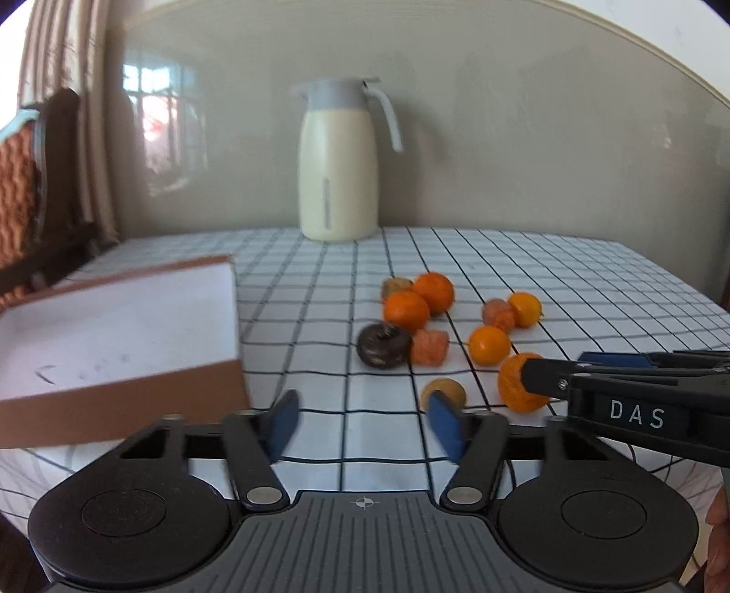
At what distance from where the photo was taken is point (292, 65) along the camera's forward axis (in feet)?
1.682

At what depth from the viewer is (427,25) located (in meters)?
0.471

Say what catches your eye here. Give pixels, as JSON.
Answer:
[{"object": "small brownish fruit", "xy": [445, 387]}]

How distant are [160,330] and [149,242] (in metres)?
0.418

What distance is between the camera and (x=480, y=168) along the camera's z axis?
60.7 cm

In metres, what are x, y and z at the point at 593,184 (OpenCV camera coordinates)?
(0.517, -0.301, 0.605)

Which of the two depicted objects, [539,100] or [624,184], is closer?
[539,100]

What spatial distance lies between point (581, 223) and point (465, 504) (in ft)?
2.618

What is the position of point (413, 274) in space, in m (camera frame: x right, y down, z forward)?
(0.060, -0.053, 0.425)

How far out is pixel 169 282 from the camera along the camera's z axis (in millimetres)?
331

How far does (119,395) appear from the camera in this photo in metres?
0.160

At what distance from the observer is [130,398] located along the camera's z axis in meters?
0.163

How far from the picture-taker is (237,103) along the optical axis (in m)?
0.542

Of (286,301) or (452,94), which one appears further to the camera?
(452,94)

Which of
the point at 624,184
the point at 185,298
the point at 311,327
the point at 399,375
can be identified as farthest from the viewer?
the point at 624,184

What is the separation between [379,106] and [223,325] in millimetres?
470

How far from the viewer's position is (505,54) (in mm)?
488

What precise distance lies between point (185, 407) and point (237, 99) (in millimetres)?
618
